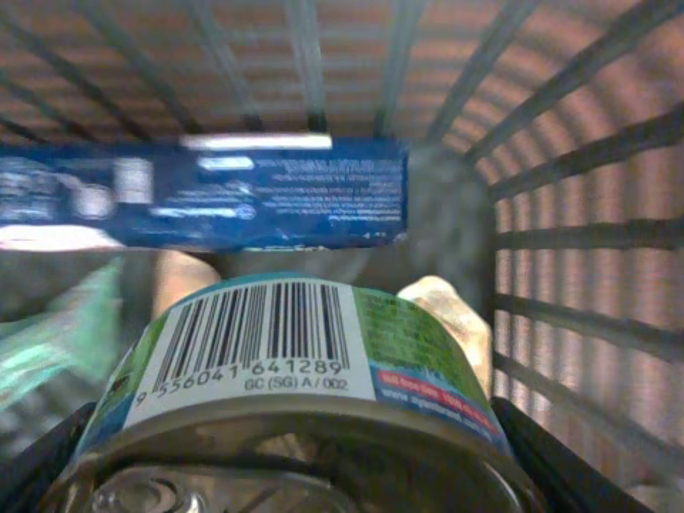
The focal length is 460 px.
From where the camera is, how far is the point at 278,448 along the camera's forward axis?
0.172 ft

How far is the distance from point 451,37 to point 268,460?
16.4 cm

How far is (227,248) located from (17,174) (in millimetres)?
117

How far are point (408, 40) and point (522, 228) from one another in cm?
12.3

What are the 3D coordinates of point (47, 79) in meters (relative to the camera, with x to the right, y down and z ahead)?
(-0.136, -0.082, 0.201)

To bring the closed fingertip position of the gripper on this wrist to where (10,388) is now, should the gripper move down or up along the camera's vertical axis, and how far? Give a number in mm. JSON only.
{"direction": "down", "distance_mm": 45}

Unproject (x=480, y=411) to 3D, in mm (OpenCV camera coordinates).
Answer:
(19, 21, 64)

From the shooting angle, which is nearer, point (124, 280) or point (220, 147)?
point (220, 147)

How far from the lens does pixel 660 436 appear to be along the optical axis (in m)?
0.16

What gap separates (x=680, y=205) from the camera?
149 mm

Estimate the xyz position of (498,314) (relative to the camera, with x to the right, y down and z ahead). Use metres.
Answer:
(0.091, 0.034, 0.282)

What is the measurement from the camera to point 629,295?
0.17 meters

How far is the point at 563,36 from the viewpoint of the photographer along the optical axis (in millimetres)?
159

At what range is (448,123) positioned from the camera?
252 mm

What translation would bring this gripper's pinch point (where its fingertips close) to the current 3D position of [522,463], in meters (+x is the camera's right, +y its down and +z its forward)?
(0.036, -0.004, -0.023)

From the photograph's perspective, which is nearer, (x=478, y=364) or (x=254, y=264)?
(x=478, y=364)

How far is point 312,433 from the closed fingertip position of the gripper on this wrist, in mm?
45

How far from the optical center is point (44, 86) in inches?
8.19

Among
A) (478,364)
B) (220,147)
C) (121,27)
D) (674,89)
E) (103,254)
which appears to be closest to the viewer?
(674,89)

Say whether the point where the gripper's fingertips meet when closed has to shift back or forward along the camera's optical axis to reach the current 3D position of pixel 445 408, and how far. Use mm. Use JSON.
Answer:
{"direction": "back", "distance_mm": 37}

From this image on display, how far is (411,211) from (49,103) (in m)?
0.21

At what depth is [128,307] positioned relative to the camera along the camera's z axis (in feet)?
1.00

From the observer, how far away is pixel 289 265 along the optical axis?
0.980 feet

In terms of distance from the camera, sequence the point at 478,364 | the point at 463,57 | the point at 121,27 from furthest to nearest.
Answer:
the point at 478,364 > the point at 463,57 > the point at 121,27

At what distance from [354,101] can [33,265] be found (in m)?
0.24

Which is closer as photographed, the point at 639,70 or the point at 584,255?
the point at 639,70

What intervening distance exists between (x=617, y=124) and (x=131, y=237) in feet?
0.69
